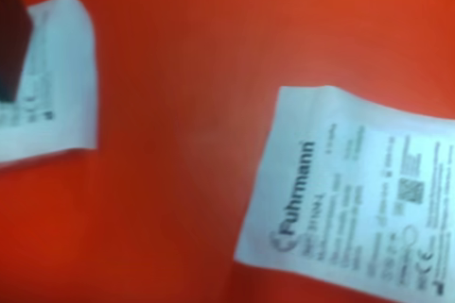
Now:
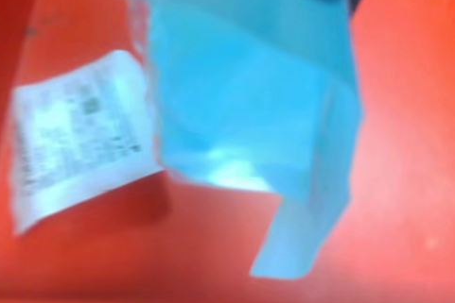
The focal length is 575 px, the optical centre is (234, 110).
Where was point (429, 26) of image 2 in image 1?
out of view
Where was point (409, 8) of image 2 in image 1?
[436, 11]
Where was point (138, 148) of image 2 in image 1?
[53, 116]
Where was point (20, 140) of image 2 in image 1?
out of view
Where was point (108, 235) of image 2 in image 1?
[3, 219]
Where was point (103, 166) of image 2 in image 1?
[5, 130]
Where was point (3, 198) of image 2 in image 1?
out of view
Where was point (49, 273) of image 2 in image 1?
out of view
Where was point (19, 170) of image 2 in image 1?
out of view
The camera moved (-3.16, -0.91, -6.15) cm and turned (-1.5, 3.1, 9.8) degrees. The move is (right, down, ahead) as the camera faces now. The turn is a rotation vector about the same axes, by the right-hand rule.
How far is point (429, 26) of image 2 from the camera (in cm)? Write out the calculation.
Match in image 1: out of view, so can't triangulate
Estimated depth ≈ 33.3 cm
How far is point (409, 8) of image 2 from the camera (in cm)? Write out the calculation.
Match in image 1: (436, 11)
Lens distortion: small
Corrected for the turn = (436, 11) rotated by (1.5, -3.1, -9.8) degrees = (382, -33)
Parallax in y = -33 − 8 = -41 px
Pixels from centre = -33 − 110 = -143 px
Depth = (focal length × move down − pixels from centre × move ahead) / parallax = (575 × (-0.91) − (-143) × (-6.15)) / (-41) = (-523.25 − 879.45) / (-41) = -1402.7 / (-41) = 34.2 cm
